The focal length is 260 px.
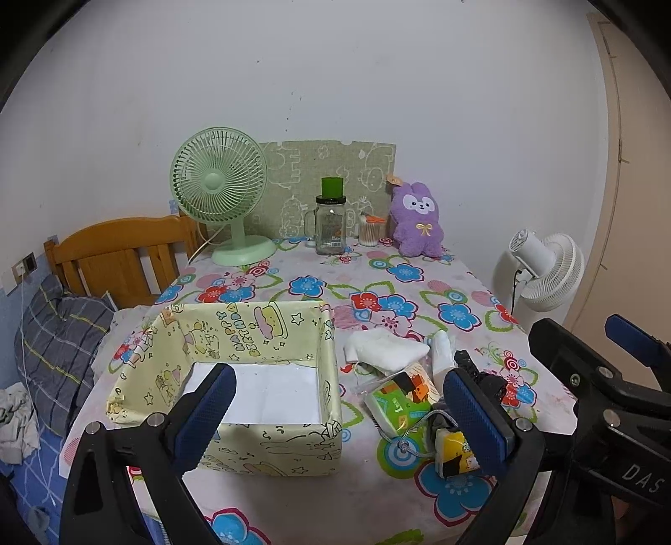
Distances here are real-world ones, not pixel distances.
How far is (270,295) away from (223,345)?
0.639 ft

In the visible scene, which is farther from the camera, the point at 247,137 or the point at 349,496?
the point at 247,137

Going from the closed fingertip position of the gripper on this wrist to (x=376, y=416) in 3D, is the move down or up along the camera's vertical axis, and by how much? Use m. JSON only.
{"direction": "down", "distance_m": 0.089}

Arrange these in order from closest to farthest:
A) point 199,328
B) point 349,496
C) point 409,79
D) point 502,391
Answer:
point 349,496, point 502,391, point 199,328, point 409,79

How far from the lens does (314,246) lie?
0.68 meters

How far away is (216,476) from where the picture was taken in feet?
0.60

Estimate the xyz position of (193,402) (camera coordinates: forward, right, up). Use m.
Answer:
(0.078, -0.052, -0.040)

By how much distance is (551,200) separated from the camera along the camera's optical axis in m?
0.70

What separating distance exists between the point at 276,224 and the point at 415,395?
0.62m

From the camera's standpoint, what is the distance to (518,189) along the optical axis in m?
0.69

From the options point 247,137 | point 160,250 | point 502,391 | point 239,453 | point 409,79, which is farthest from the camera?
point 160,250

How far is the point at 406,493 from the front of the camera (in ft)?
0.58

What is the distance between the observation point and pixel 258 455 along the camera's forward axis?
0.16 m

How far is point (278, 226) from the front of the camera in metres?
0.73

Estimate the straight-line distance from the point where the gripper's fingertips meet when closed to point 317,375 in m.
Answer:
0.18

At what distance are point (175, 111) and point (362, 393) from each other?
84.6 cm

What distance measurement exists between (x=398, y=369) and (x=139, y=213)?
2.884ft

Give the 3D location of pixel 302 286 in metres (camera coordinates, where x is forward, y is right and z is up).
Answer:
(0.497, -0.069, 0.012)

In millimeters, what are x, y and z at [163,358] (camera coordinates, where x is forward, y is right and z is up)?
(232, -192, -73)

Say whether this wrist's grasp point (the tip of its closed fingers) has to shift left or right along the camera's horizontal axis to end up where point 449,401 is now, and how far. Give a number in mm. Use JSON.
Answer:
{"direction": "right", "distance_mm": 48}

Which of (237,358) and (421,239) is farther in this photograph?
(421,239)

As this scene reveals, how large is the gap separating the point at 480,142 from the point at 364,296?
0.63m

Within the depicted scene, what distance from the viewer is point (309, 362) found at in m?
0.31

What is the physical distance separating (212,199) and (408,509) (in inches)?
22.66

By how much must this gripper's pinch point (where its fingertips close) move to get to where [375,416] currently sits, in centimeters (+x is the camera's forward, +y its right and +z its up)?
(10.9, 3.8, -9.1)

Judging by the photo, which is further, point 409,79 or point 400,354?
point 409,79

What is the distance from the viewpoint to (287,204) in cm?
69.7
